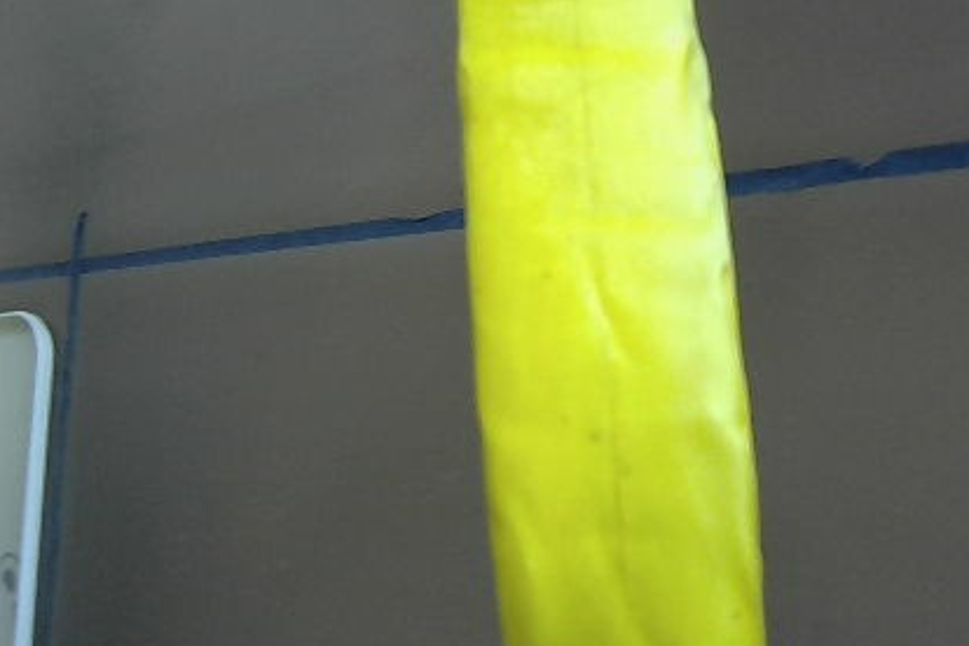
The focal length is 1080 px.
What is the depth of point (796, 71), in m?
0.438
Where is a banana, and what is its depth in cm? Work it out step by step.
Pixel: (614, 408)
Endpoints: (469, 265), (728, 241)
Size in the image = sqrt((728 - 469)^2 + (265 - 241)^2) = 260 px
True size: about 2.9 cm
Depth = focal length * true size / size in the image = 1080 * 2.9 / 260 = 12.0 cm
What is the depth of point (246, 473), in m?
0.586
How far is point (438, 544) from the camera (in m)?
0.502
